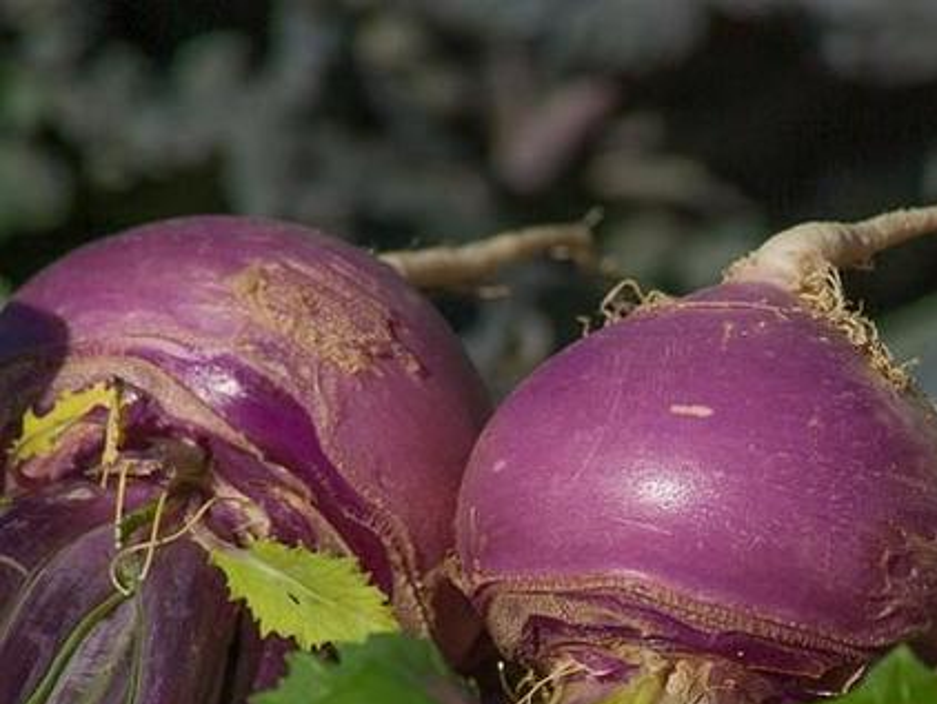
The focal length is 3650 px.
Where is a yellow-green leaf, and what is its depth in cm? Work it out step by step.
Location: (305, 594)
Edge pixels: (212, 560), (398, 627)
Apparent span = √((398 - 212)² + (627 - 560)²) = 198 px
Physical span ≈ 3.1 cm
Distance = focal length · physical span / apparent span = 3650 · 3.1 / 198 = 57.1 cm
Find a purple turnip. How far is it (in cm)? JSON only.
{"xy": [756, 480], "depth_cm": 56.9}
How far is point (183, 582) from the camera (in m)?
0.56
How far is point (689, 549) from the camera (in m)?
0.57
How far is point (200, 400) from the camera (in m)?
0.59
